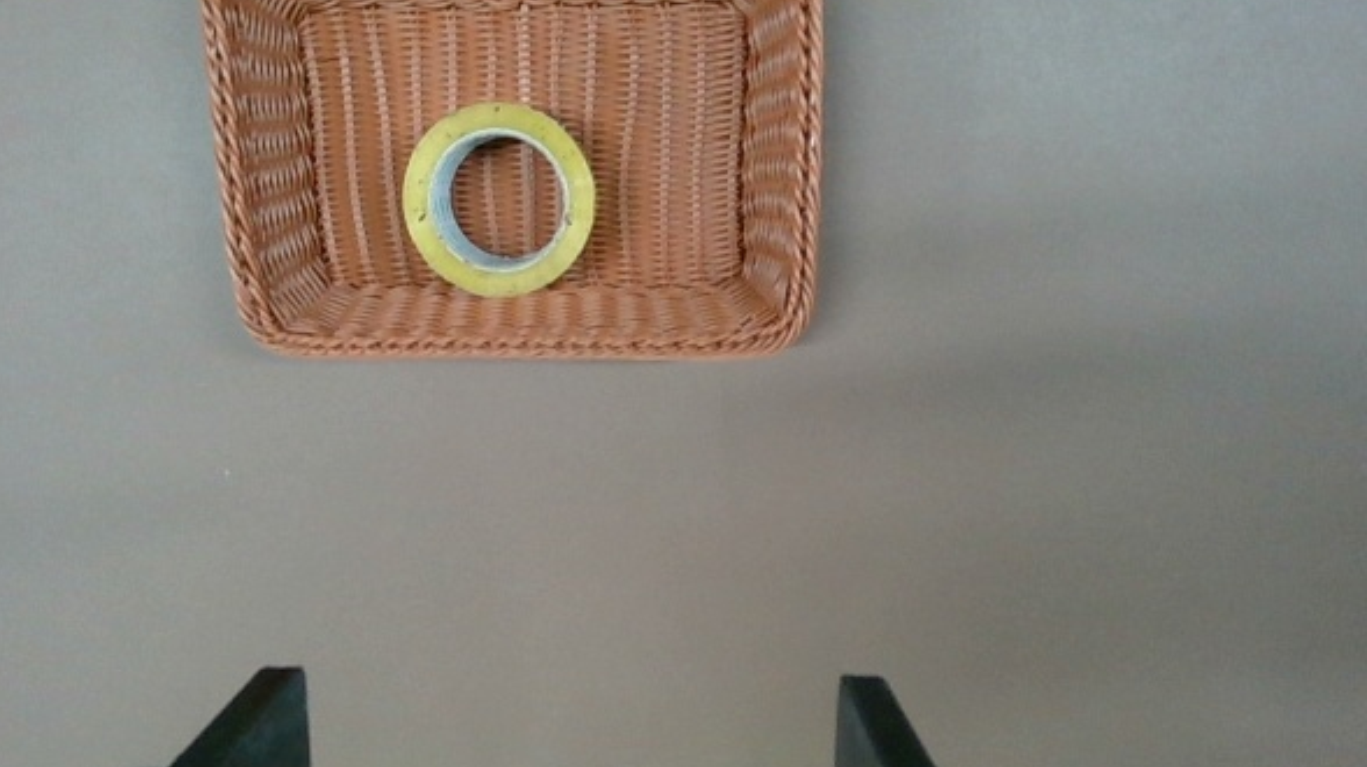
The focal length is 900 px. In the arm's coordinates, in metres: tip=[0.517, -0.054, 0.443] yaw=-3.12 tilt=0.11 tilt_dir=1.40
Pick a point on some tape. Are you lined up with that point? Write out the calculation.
Tape: at (491, 275)
Spot straight below the gripper: (626, 363)
Error right in the image ≈ -0.079 m
Error up in the image ≈ 0.054 m
Image right, in the arm's axes = (cos(yaw), sin(yaw)) = (cos(-3.12), sin(-3.12)) = (-1.000, -0.022)
Image up, in the arm's axes = (-sin(yaw), cos(yaw)) = (0.022, -1.000)
Move = error right · image right + error up · image up = -0.079 · (-1.000, -0.022) + 0.054 · (0.022, -1.000) = (0.080, -0.052) m
New position = tip + move = (0.517, -0.054) + (0.080, -0.052) = (0.597, -0.106) m
Distance to move = √(0.080² + (-0.052)²) = 0.095 m
Lined up (within 0.02 m)? 0.095 ≥ 0.02, so no
